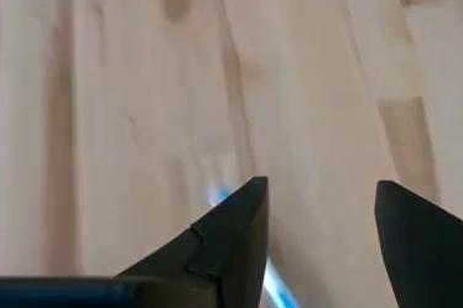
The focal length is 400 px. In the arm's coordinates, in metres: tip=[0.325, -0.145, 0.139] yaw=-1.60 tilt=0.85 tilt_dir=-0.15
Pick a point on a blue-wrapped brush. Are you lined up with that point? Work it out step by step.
Blue-wrapped brush: at (280, 304)
Going straight down, the gripper lands at: (278, 275)
Error right in the image: about 0.001 m
Error up in the image: about -0.014 m
Image right, in the arm's axes = (cos(yaw), sin(yaw)) = (cos(-1.60), sin(-1.60)) = (-0.029, -1.000)
Image up, in the arm's axes = (-sin(yaw), cos(yaw)) = (1.000, -0.029)
Move = error right * image right + error up * image up = 0.001 * (-0.029, -1.000) + (-0.014) * (1.000, -0.029) = (-0.014, -0.001) m
Target = tip + move = (0.325, -0.145) + (-0.014, -0.001) = (0.311, -0.146) m
Length of the move = sqrt((-0.014)^2 + (-0.001)^2) = 0.014 m
Lined up (within 0.02 m)? 0.014 < 0.02, so yes
